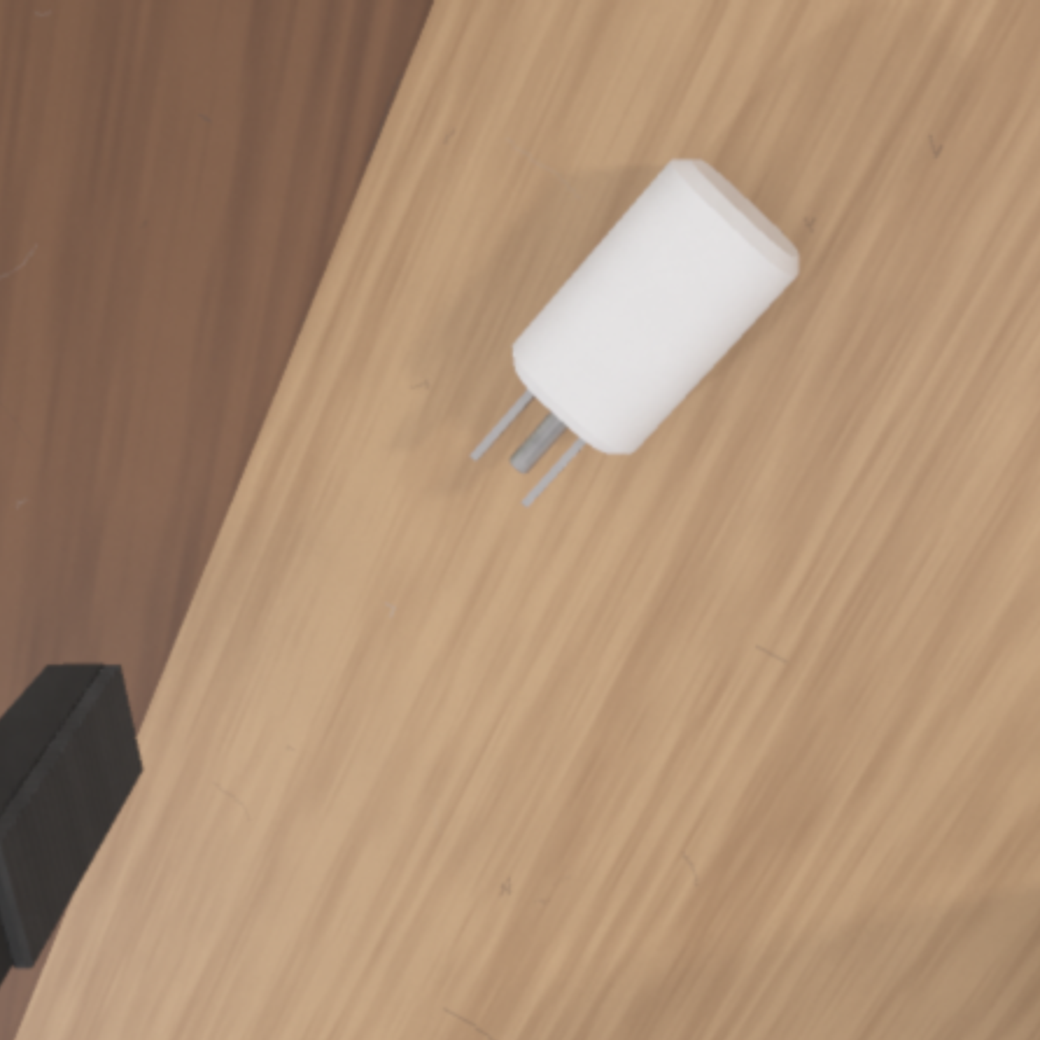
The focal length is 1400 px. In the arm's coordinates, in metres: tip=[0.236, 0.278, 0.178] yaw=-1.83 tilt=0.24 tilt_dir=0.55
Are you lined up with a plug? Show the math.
Plug: pixel (647, 315)
Spot straight below the gripper: (775, 426)
Gap right in the picture ~ -0.019 m
Gap up in the picture ~ 0.025 m
Picture right, in the arm's axes = (cos(yaw), sin(yaw)) = (cos(-1.83), sin(-1.83)) = (-0.256, -0.967)
Picture up, in the arm's axes = (-sin(yaw), cos(yaw)) = (0.967, -0.256)
Move = gap right * picture right + gap up * picture up = -0.019 * (-0.256, -0.967) + 0.025 * (0.967, -0.256) = (0.029, 0.012) m
Target = tip + move = (0.236, 0.278) + (0.029, 0.012) = (0.265, 0.290) m
Distance to move = sqrt(0.029**2 + 0.012**2) = 0.031 m
Lined up (within 0.02 m)? 0.031 >= 0.02, so no
